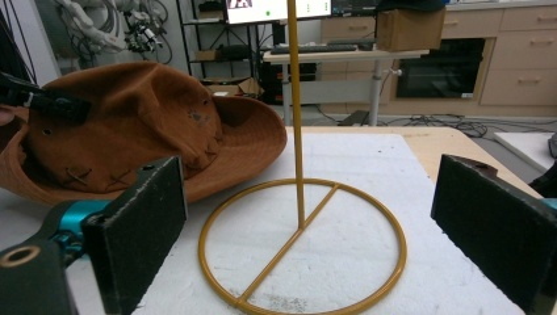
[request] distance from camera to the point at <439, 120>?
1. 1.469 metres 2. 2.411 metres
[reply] 2. 2.411 metres
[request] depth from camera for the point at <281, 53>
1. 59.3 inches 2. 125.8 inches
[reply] 1. 59.3 inches
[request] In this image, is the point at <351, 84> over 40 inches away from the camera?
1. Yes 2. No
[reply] 1. Yes
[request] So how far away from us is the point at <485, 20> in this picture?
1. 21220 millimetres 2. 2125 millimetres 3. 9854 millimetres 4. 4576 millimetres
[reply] 2. 2125 millimetres
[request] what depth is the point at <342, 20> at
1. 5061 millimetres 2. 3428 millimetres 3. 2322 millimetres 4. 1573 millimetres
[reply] 3. 2322 millimetres
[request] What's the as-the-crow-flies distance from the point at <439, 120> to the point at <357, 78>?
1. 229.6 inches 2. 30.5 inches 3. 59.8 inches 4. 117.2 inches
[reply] 2. 30.5 inches
